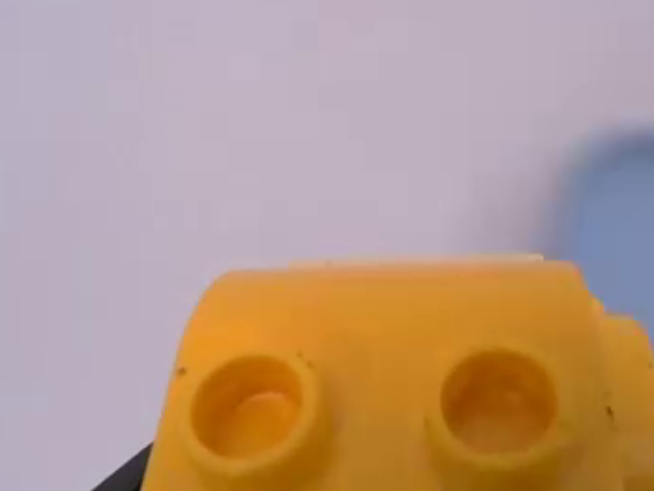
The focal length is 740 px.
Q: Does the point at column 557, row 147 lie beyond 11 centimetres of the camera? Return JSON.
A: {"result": true}
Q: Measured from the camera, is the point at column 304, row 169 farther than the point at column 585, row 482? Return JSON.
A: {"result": true}
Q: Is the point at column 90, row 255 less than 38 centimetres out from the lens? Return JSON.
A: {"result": true}
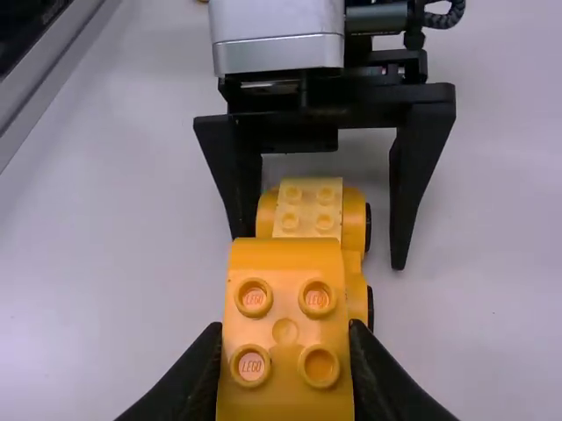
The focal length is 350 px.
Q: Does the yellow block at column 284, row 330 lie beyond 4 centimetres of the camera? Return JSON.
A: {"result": true}
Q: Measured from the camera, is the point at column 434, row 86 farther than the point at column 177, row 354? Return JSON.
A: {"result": false}
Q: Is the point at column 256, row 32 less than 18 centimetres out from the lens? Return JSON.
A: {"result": true}
